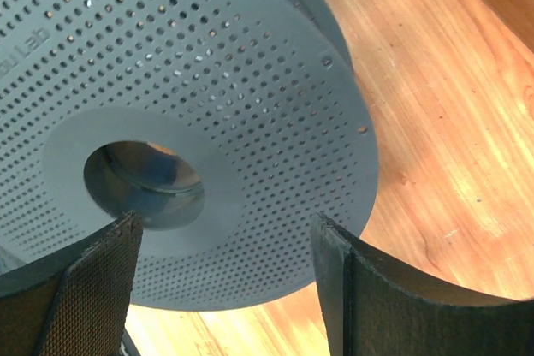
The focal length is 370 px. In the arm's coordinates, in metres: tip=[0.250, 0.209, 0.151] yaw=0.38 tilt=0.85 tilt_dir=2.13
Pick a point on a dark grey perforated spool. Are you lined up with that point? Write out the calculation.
Dark grey perforated spool: pixel (170, 59)
Going straight down, the gripper lands at: (233, 217)
Error right in the picture ≈ -0.012 m
Error up in the picture ≈ 0.057 m
Picture right, in the arm's axes = (cos(yaw), sin(yaw)) = (cos(0.38), sin(0.38)) = (0.929, 0.371)
Picture up, in the arm's axes = (-sin(yaw), cos(yaw)) = (-0.371, 0.929)
Move = error right · picture right + error up · picture up = -0.012 · (0.929, 0.371) + 0.057 · (-0.371, 0.929) = (-0.032, 0.049) m
Target = tip + move = (0.250, 0.209) + (-0.032, 0.049) = (0.218, 0.258) m
Distance to move = √((-0.032)² + 0.049²) = 0.059 m
Lined up (within 0.02 m)? 0.059 ≥ 0.02, so no
